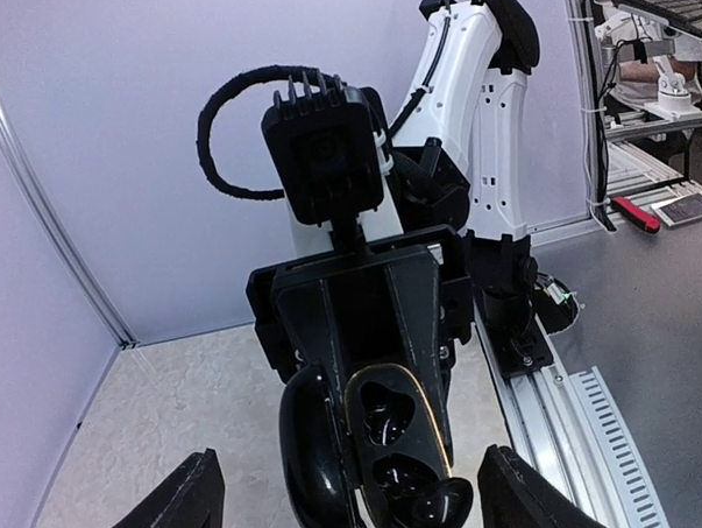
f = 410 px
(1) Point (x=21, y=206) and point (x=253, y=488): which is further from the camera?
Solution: point (x=21, y=206)
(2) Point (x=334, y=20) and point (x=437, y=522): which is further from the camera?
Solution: point (x=334, y=20)
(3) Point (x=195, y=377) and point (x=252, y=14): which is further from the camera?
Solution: point (x=195, y=377)
